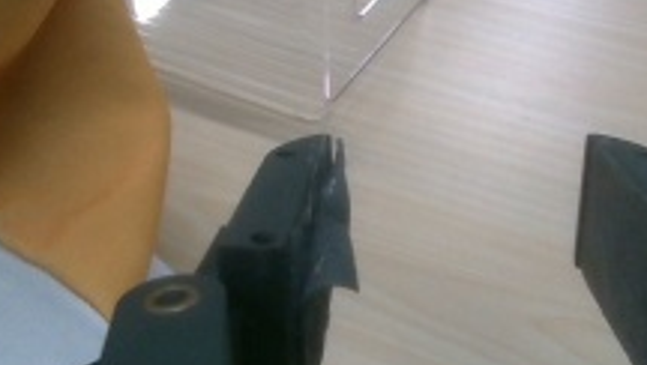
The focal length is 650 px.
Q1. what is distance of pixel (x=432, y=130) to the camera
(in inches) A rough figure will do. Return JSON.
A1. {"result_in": 12}

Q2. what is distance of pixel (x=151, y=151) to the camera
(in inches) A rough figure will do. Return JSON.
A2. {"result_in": 10}

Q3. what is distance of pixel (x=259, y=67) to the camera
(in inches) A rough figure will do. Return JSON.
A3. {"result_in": 14}

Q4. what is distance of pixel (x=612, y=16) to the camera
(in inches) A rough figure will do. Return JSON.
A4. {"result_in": 15}

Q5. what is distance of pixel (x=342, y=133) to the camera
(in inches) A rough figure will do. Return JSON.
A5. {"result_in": 12}

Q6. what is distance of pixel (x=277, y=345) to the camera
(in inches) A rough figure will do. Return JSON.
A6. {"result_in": 3}

